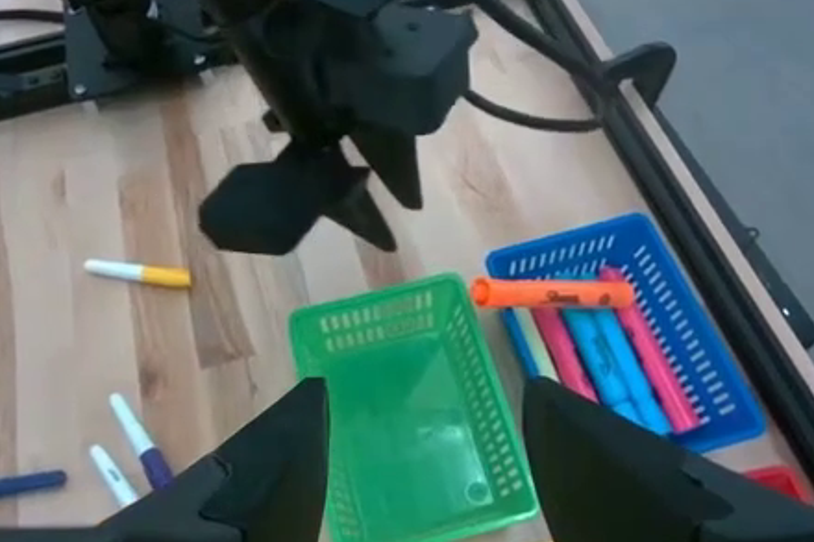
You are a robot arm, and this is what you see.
tool tip to the orange marker at [496, 291] along axis (inches): 9.3
lateral correction for the green tray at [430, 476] (inches): 1.1 to the right
side offset from the jaws to the orange marker at [496, 291] (inches): 2.6 to the right
axial distance tip to the green tray (inches): 8.8
